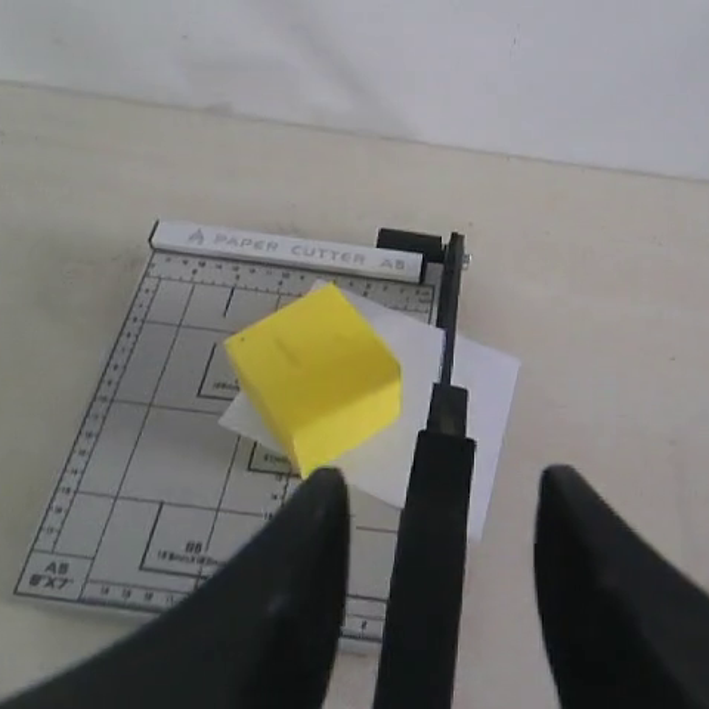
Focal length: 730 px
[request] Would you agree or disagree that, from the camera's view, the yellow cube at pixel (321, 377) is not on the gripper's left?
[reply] Disagree.
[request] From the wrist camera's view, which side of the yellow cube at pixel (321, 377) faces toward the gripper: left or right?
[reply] Right.
